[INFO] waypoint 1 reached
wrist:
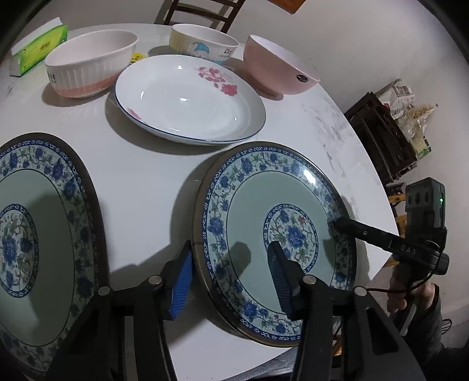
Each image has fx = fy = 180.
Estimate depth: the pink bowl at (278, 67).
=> 8 inches
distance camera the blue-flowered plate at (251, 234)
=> 6 inches
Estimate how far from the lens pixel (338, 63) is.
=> 41 inches
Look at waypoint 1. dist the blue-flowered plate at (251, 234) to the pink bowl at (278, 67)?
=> 9 inches
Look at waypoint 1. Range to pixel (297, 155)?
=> 8 inches
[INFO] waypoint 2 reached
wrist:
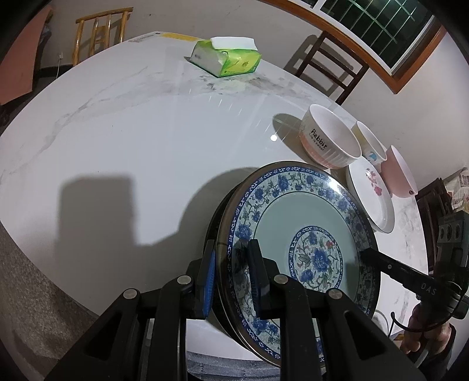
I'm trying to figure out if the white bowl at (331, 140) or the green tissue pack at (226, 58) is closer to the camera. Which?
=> The white bowl
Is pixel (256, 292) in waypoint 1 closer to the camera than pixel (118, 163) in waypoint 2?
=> Yes
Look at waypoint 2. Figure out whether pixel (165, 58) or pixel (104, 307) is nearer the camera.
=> Pixel (104, 307)
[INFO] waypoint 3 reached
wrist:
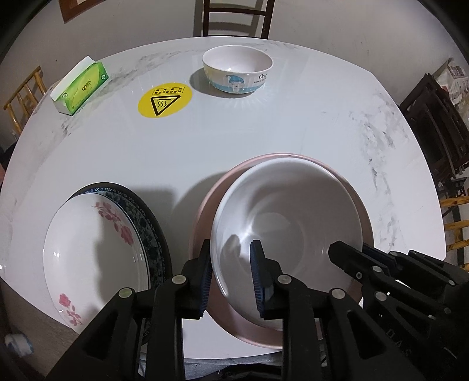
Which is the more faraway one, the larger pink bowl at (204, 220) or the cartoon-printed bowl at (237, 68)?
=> The cartoon-printed bowl
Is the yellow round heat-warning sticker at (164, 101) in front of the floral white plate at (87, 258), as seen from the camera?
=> No
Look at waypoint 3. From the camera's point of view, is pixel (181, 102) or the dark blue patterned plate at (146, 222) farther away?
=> Pixel (181, 102)
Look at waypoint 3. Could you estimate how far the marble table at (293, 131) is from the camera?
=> 10 inches
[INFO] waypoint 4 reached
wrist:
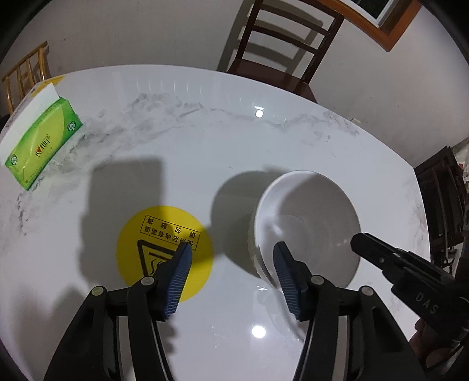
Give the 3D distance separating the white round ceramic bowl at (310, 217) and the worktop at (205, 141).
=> 6 inches
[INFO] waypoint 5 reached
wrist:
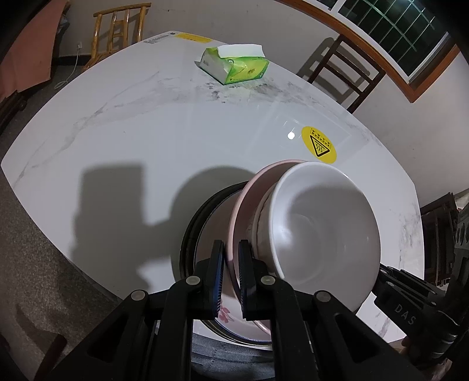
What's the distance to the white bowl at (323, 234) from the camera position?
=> 6 inches
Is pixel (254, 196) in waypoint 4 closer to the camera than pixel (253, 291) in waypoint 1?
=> No
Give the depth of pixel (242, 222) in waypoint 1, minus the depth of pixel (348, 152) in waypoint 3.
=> -4 inches
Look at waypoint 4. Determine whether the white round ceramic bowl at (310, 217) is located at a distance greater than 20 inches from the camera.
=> No
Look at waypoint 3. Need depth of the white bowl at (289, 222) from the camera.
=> 6 inches
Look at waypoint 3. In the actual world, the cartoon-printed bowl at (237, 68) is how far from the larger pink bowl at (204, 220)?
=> 12 inches
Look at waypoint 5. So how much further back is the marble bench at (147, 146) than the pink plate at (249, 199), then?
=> 4 inches
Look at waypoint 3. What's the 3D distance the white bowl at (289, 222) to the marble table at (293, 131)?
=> 6 inches
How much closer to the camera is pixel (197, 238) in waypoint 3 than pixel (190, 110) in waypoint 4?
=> 5 inches
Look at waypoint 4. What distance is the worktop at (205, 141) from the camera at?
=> 8 inches
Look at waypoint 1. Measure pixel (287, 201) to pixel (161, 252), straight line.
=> 5 inches
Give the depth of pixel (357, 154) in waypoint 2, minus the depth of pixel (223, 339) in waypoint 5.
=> 3 inches
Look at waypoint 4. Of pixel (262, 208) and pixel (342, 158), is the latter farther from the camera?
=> Yes
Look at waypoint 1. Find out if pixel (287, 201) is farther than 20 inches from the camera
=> No
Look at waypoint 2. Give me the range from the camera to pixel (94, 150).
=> 6 inches
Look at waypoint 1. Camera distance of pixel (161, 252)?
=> 4 inches
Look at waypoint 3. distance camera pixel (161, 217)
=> 8 inches
